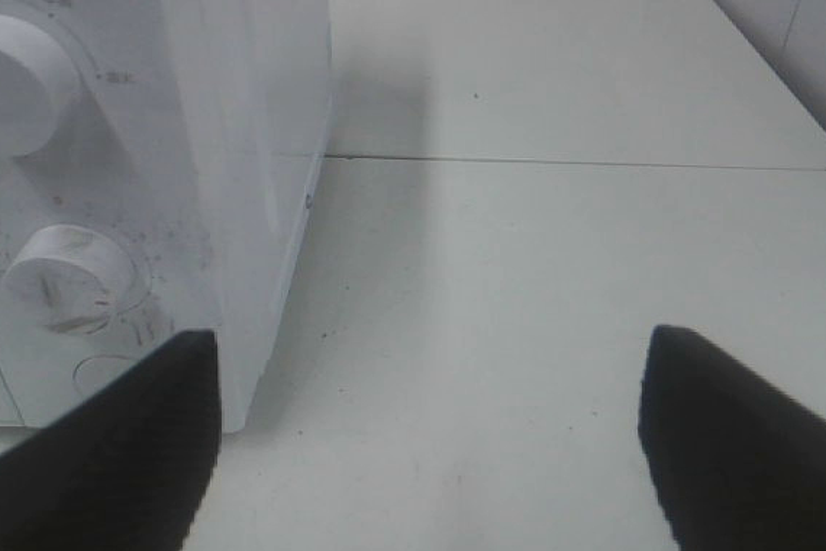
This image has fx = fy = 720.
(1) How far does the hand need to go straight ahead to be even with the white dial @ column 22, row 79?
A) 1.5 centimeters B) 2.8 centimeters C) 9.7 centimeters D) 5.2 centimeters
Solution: C
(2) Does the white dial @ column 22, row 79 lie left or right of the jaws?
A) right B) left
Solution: B
